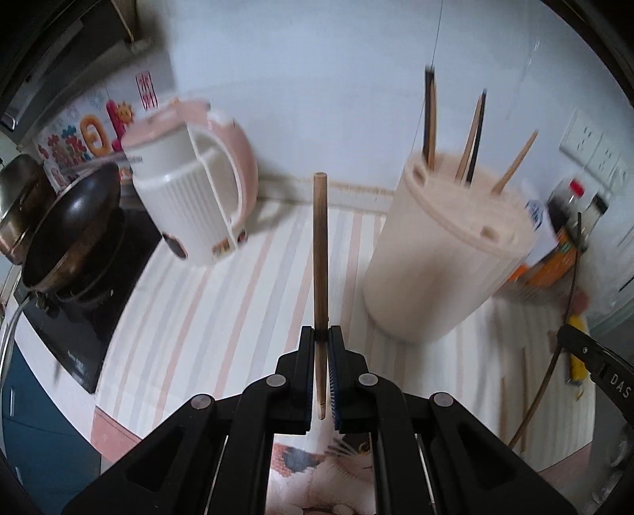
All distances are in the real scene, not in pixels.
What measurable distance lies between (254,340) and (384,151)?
1.157 ft

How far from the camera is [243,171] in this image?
258 mm

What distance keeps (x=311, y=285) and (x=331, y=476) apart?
26.9 centimetres

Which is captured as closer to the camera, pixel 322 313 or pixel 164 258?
pixel 322 313

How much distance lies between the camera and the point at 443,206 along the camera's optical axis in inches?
7.03

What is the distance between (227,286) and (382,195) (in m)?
0.31

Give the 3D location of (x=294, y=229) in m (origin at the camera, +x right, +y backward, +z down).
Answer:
(-0.046, -0.422, -0.071)

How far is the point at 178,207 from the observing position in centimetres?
27.9

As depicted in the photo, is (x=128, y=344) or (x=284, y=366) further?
(x=128, y=344)

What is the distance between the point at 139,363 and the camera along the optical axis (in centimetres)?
27.5

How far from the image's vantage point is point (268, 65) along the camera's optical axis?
0.835 ft

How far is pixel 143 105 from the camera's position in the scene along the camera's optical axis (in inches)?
11.66

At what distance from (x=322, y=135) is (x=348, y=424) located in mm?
393

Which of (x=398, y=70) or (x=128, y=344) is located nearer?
(x=398, y=70)

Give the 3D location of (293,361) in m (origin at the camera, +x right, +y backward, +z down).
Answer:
(-0.011, -0.092, 0.036)

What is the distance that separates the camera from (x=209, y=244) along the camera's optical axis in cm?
35.4

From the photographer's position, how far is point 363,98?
0.29m
